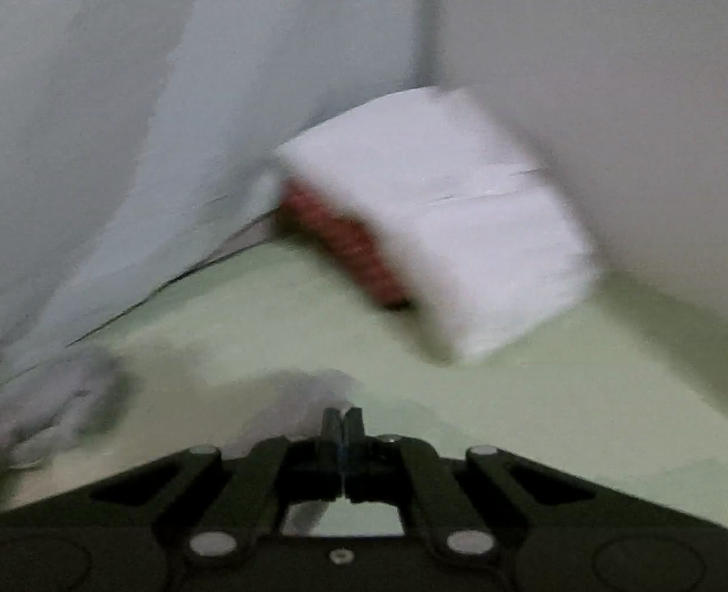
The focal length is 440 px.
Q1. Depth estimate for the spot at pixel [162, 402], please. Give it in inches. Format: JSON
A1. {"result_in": 13.8}

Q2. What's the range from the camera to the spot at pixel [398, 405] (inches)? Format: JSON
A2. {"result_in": 13.3}

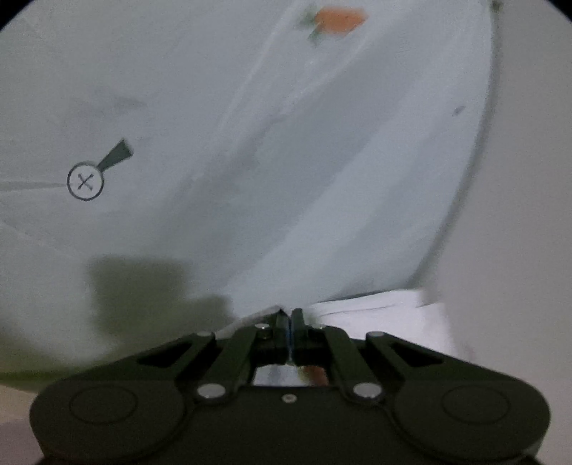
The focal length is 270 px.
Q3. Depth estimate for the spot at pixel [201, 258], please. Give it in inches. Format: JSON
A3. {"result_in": 9.7}

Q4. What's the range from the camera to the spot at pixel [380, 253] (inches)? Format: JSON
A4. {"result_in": 16.7}

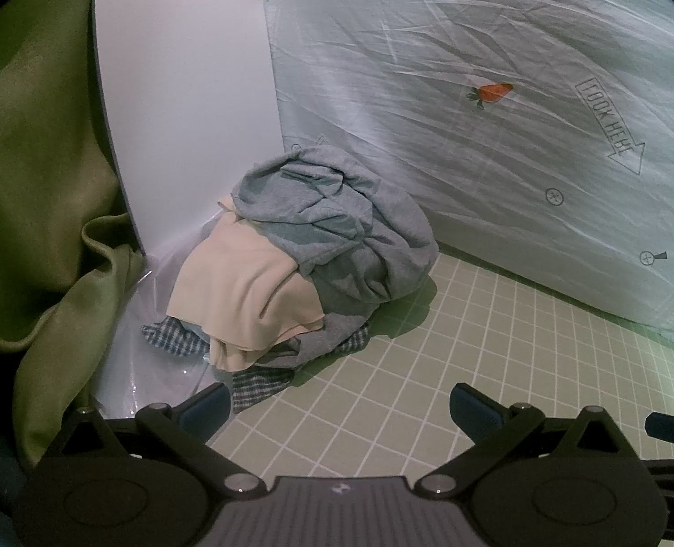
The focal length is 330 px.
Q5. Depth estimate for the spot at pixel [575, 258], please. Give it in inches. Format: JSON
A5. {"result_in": 17.4}

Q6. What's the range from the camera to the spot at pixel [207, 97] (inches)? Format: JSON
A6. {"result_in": 18.6}

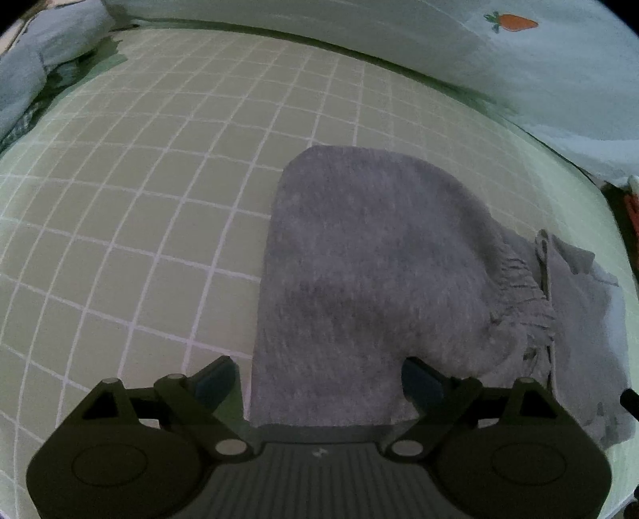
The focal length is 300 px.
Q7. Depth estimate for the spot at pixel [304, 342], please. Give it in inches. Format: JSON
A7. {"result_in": 5.7}

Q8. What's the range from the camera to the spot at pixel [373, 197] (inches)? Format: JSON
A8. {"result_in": 6.5}

